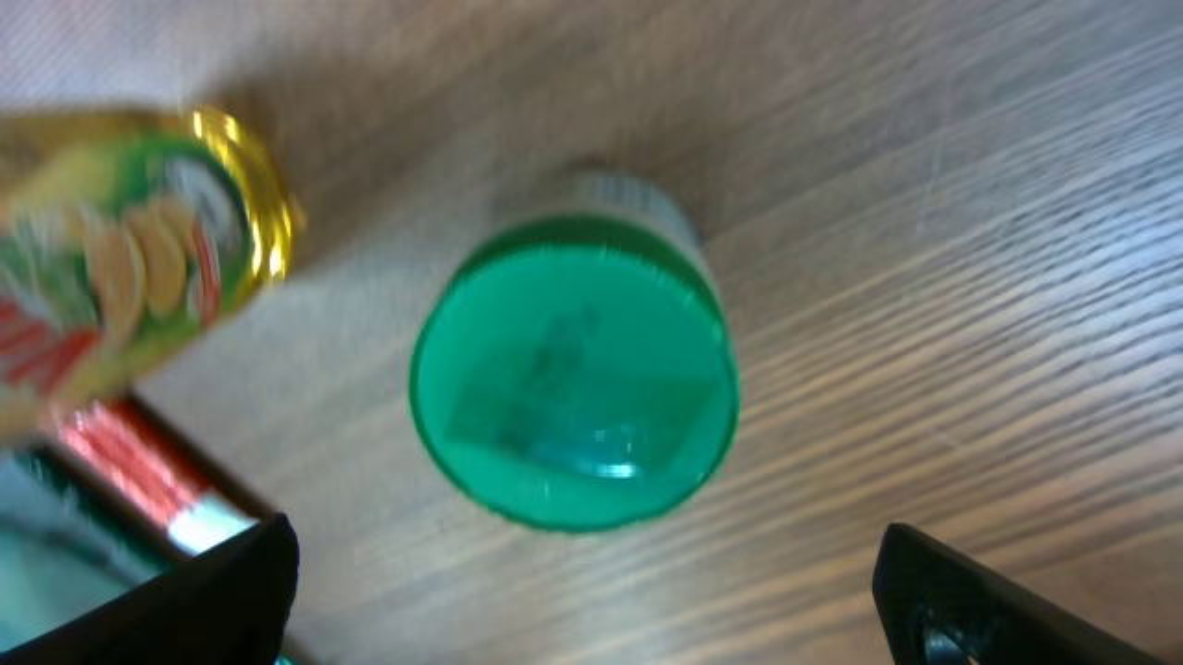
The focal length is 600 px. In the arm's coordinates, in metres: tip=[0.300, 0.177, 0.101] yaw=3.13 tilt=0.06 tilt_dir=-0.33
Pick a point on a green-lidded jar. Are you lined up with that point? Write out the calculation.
Green-lidded jar: pixel (577, 381)
Going straight down, the gripper lands at: (593, 451)
Offset right in the image ≈ -0.003 m
Offset up in the image ≈ 0.016 m
Image right, in the arm's axes = (cos(yaw), sin(yaw)) = (cos(3.13), sin(3.13)) = (-1.000, 0.012)
Image up, in the arm's axes = (-sin(yaw), cos(yaw)) = (-0.012, -1.000)
Move = offset right * image right + offset up * image up = -0.003 * (-1.000, 0.012) + 0.016 * (-0.012, -1.000) = (0.003, -0.016) m
Goal = tip + move = (0.300, 0.177) + (0.003, -0.016) = (0.303, 0.161) m
Distance to move = sqrt(0.003^2 + (-0.016)^2) = 0.016 m
Lined up (within 0.02 m)? 0.016 < 0.02, so yes
